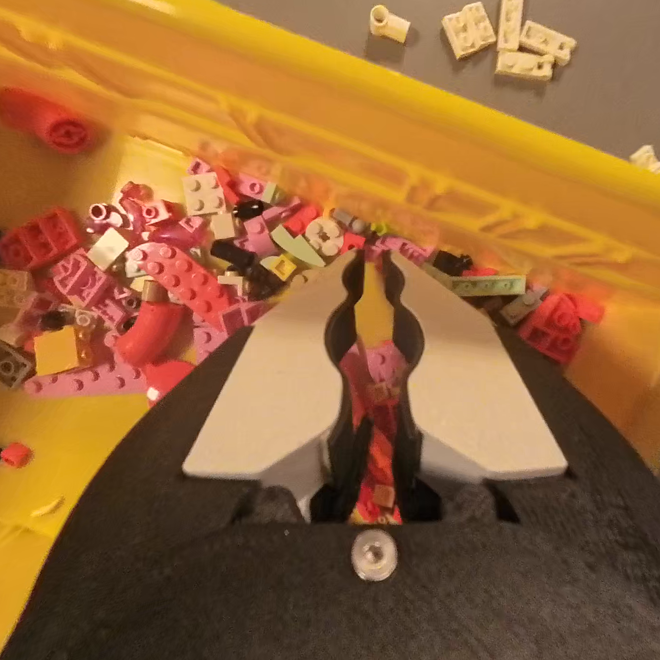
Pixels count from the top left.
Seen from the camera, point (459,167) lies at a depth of 3 inches.
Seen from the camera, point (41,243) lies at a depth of 7 inches.
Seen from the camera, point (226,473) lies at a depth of 3 inches.
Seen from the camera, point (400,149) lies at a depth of 3 inches.
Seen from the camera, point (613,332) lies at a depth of 5 inches.
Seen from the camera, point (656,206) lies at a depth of 2 inches.
